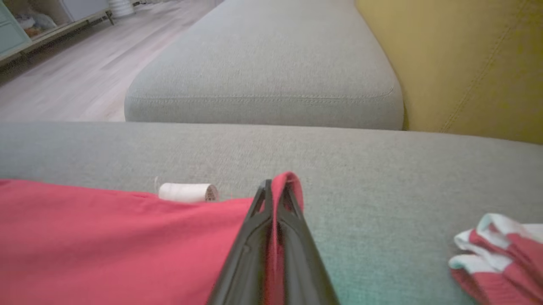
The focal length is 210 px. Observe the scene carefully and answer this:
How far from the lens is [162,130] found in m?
0.249

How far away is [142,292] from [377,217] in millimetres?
153

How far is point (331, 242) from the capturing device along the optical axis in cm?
13.6

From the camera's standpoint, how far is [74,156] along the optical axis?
0.216m

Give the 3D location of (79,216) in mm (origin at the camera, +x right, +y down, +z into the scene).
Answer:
(-138, 33, 145)

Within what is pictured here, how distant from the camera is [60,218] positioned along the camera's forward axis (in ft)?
0.475

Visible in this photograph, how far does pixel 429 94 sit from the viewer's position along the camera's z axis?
32.8cm

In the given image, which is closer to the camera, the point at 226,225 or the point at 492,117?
the point at 226,225

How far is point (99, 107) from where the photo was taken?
104.1 cm

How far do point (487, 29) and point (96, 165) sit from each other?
0.455 metres

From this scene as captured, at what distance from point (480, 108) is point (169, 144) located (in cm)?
39.9

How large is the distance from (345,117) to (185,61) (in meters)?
0.326

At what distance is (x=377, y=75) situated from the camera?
361 millimetres

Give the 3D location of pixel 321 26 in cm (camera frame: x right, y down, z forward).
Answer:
(11.7, -33.9, 48.9)

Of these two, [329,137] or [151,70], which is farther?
[151,70]

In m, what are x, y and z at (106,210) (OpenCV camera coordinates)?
(-0.119, 0.029, 0.148)

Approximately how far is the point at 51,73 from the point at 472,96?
228.8 cm

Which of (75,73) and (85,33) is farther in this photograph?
(85,33)

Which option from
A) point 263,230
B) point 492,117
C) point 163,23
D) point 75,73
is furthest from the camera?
point 163,23

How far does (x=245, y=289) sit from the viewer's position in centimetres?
5.6

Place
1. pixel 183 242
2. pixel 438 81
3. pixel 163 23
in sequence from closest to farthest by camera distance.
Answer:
pixel 183 242 → pixel 438 81 → pixel 163 23

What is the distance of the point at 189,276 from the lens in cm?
11.3

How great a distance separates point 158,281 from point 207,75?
359mm
